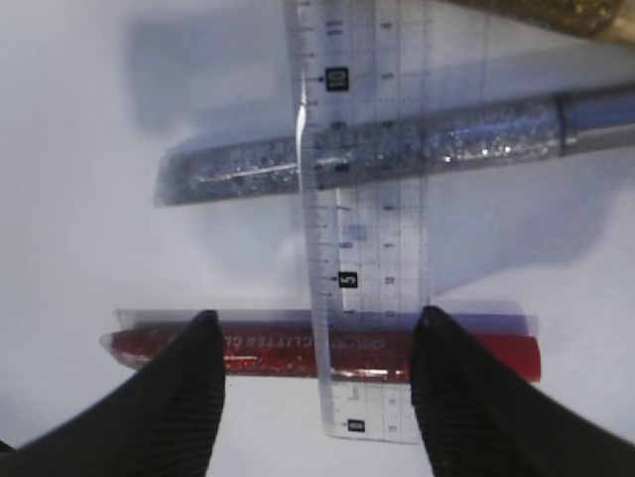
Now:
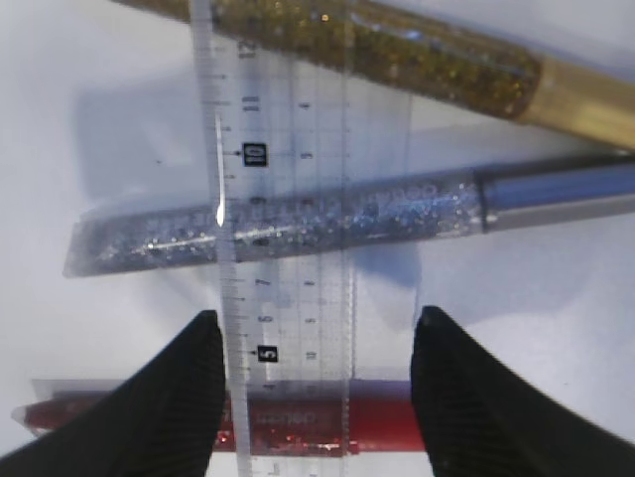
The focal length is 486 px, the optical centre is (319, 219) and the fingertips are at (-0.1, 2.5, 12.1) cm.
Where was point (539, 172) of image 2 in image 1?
[621, 92]
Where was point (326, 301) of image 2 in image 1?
[405, 226]
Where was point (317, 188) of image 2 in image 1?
[397, 112]
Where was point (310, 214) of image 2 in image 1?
[387, 139]
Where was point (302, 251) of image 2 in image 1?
[381, 177]
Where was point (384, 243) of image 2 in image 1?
[462, 167]
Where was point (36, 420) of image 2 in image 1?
[122, 346]
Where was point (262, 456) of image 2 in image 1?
[342, 382]
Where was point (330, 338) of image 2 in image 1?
[408, 263]
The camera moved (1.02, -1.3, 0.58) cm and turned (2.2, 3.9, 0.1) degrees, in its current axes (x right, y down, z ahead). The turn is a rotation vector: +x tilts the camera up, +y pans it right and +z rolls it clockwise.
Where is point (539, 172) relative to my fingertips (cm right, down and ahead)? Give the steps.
Match in image 1: (621, 92)
Lens distortion: small
Without the rotation = (621, 92) rotated by (-2.2, -3.9, -0.1) degrees = (574, 116)
Shift in y = 116 - 172 = -56 px
Pixels from centre = 116 - 219 = -103 px
Depth = (focal length * move down - pixels from centre * move ahead) / shift = (486 * (-1.3) - (-103) * 0.58) / (-56) = (-631.8 - (-59.74)) / (-56) = -572.06 / (-56) = 10.2 cm
Right of the camera = (x - centre x) * depth / focal length = (539 - 319) * 10.2 / 486 = 4.6 cm
Down from the camera = (y - centre y) * depth / focal length = (172 - 219) * 10.2 / 486 = -1.0 cm
From the fingertips = (right, down, depth) - fingertips = (4.6, -1.0, 10.2) - (-0.1, 2.5, 12.1) = (4.7, -3.5, -1.9) cm
Would closing now pinch that exact spot? no
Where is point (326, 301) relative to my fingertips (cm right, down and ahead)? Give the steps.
Match in image 1: (405, 226)
Lens distortion: small
Without the rotation = (405, 226) rotated by (-2.2, -3.9, -0.1) degrees = (371, 244)
Shift in y = 244 - 301 = -57 px
Pixels from centre = 244 - 219 = 25 px
Depth = (focal length * move down - pixels from centre * move ahead) / shift = (486 * (-1.3) - 25 * 0.58) / (-57) = (-631.8 - 14.5) / (-57) = -646.3 / (-57) = 11.3 cm
Right of the camera = (x - centre x) * depth / focal length = (326 - 319) * 11.3 / 486 = 0.2 cm
Down from the camera = (y - centre y) * depth / focal length = (301 - 219) * 11.3 / 486 = 1.9 cm
From the fingertips = (right, down, depth) - fingertips = (0.2, 1.9, 11.3) - (-0.1, 2.5, 12.1) = (0.3, -0.6, -0.8) cm
Would closing now pinch that exact spot? yes
